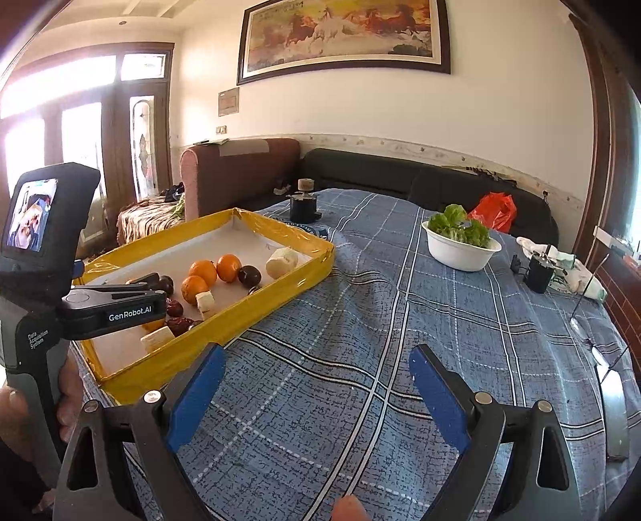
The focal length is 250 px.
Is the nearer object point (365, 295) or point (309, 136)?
point (365, 295)

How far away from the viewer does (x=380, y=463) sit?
0.13 m

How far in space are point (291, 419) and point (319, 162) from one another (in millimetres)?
1757

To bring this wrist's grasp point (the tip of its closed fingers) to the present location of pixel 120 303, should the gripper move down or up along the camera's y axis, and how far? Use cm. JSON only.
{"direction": "up", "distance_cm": 2.0}

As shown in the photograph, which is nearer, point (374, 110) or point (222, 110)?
point (374, 110)

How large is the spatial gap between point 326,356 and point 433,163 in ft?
5.54

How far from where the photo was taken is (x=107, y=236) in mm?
2127

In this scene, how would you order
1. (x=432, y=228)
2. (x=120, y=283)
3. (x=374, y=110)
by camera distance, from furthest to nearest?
(x=374, y=110)
(x=432, y=228)
(x=120, y=283)

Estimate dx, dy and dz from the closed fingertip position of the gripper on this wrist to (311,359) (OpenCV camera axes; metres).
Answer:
(-0.006, 0.040, 0.090)

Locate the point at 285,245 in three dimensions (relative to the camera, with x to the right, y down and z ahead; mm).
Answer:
(-49, -50, 384)

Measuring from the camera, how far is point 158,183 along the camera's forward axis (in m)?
2.60

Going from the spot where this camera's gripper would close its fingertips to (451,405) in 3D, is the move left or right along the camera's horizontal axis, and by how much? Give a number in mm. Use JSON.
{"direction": "right", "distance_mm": 46}

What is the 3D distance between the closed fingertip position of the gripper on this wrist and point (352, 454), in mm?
93

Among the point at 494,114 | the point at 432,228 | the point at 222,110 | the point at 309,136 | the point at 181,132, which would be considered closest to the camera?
the point at 432,228

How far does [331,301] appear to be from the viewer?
294 millimetres

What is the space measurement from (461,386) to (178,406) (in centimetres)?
9.9

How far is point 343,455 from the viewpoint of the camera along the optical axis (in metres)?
0.14

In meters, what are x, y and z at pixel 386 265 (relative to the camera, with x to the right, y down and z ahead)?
(0.107, -0.017, 0.365)

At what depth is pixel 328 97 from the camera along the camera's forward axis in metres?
1.56

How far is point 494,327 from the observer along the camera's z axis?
25.2 cm

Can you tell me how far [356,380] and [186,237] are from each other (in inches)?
13.76

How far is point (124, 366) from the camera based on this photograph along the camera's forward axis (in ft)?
0.57

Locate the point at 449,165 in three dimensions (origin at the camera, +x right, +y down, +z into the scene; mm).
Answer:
(912, -762, 1386)

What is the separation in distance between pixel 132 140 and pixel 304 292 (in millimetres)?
3275

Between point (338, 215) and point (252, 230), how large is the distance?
22.0 centimetres

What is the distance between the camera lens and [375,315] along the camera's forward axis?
273 millimetres

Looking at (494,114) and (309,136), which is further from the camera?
(309,136)
